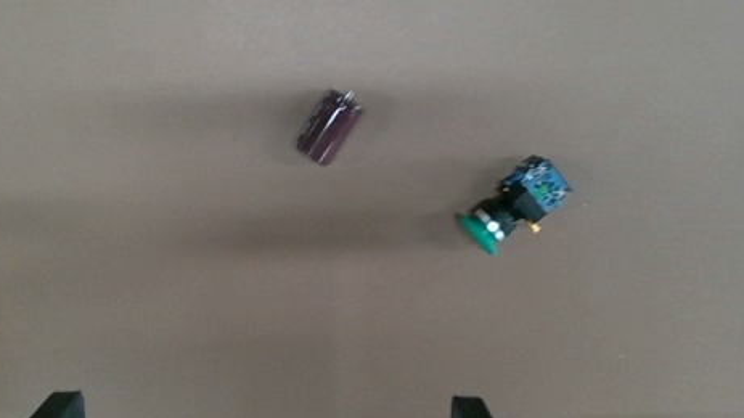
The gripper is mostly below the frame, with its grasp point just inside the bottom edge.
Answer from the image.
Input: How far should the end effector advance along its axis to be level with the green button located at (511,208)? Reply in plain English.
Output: The approach-axis offset between the TCP and the green button located at (511,208) is 30.5 centimeters.
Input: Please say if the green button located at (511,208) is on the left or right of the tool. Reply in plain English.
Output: To grasp the green button located at (511,208), the jaws have to slide right.
